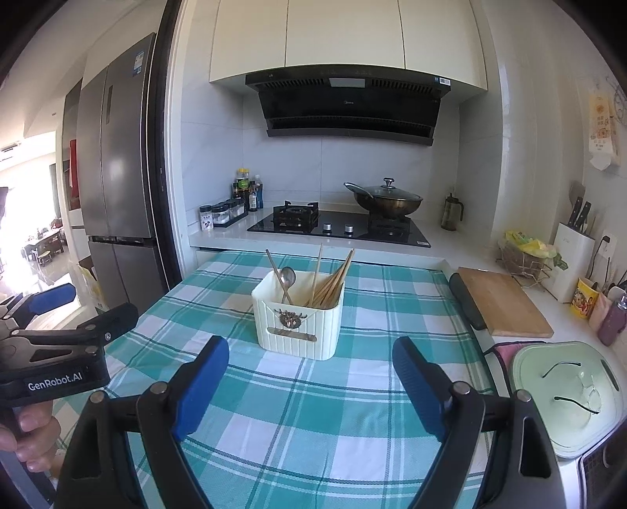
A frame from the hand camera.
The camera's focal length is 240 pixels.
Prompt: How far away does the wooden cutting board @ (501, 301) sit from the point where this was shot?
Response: About 47.2 cm

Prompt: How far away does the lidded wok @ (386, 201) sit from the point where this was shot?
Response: About 90.1 cm

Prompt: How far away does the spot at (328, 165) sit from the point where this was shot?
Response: About 125.9 cm

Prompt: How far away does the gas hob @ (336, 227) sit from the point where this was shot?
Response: About 104.3 cm

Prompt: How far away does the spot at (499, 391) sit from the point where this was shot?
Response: About 30.6 cm

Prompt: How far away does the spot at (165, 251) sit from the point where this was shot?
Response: About 93.6 cm

